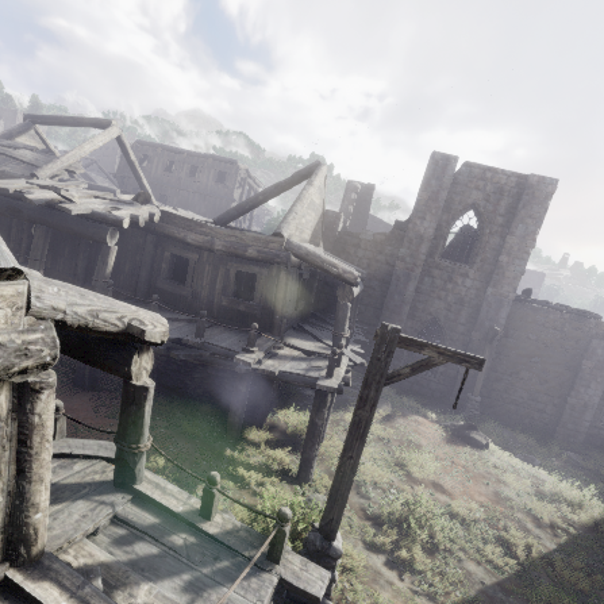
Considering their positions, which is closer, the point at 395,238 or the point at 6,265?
the point at 6,265

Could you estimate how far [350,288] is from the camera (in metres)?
13.4

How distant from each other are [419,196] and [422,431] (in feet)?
40.1

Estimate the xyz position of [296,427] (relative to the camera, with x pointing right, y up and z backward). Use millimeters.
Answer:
(-211, -4074, -13647)

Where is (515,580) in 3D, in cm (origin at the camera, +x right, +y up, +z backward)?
(488, -644, -991)

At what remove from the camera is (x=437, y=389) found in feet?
77.7

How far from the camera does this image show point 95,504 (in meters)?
5.47

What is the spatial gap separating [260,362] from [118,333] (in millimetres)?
6769

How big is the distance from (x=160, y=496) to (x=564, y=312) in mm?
22585

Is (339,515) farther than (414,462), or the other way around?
(414,462)

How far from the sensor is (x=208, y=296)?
14.0 meters

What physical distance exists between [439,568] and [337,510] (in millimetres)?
4755

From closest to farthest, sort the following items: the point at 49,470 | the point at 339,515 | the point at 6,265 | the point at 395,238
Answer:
the point at 6,265 < the point at 49,470 < the point at 339,515 < the point at 395,238

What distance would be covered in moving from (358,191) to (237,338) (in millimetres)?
22049

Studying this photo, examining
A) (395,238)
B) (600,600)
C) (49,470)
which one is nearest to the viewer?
(49,470)

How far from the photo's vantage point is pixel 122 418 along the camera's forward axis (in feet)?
18.9

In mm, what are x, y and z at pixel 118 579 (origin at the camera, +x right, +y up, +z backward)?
(-2142, -3228, -4635)

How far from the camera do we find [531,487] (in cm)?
1418

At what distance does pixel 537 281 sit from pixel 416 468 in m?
50.2

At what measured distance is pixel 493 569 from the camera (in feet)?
32.8

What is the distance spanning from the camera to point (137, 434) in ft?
19.0

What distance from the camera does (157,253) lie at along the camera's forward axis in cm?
1432

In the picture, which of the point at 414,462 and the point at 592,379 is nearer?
the point at 414,462
